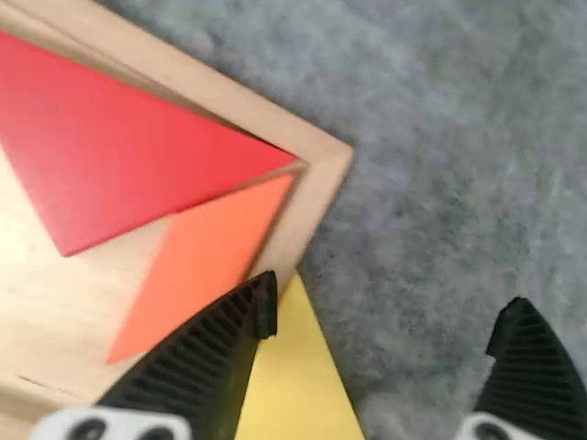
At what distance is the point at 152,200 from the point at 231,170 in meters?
0.023

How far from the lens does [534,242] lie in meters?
0.142

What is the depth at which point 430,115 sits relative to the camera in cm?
12.9

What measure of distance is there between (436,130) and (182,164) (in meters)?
0.078

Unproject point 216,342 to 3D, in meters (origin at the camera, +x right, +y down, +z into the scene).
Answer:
(-0.020, 0.028, 0.096)

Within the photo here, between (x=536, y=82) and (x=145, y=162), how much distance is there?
12.1 centimetres

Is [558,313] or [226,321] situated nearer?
[226,321]

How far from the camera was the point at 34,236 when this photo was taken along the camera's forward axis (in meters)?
0.117

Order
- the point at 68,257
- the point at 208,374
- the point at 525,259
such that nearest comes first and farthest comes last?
the point at 208,374
the point at 68,257
the point at 525,259

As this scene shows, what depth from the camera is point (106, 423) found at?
72mm

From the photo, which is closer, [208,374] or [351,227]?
[208,374]

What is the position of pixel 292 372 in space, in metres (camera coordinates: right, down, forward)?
(-0.003, 0.048, 0.130)

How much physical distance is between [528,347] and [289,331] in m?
0.065

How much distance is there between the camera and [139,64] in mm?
107

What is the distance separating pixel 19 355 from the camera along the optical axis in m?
0.122

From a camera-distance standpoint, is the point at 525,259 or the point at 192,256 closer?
the point at 192,256

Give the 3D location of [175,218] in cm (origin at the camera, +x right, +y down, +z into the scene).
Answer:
(-3.5, -0.1, 11.4)

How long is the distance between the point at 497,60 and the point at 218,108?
0.285 ft

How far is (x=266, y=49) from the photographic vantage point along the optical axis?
0.389 feet

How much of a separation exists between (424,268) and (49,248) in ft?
0.375

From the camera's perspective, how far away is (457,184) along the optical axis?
13.4cm

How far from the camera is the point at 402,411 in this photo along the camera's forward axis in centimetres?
14.5

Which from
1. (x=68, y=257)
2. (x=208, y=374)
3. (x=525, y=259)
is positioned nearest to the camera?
(x=208, y=374)
